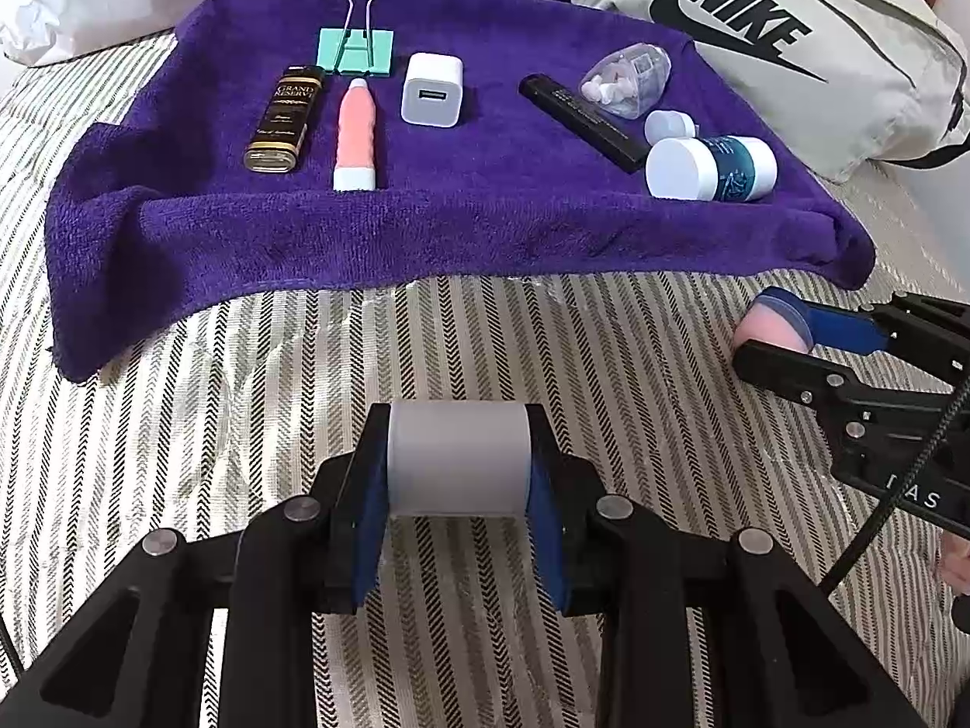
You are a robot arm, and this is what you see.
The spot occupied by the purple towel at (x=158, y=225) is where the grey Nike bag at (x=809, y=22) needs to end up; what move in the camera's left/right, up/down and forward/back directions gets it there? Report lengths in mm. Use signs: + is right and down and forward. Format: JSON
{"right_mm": -347, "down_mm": 177, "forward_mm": -105}
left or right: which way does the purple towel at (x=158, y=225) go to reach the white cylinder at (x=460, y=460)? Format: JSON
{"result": "right"}
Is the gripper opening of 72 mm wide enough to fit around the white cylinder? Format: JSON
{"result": true}
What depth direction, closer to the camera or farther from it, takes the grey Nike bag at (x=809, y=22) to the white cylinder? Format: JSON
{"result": "closer"}
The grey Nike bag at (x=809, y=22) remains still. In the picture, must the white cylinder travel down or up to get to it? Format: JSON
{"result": "up"}
